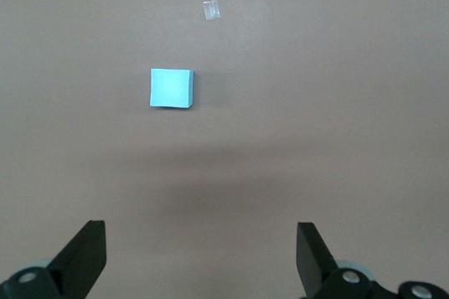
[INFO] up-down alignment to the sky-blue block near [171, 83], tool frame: Up 67 mm.
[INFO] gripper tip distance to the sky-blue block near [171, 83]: 381 mm.
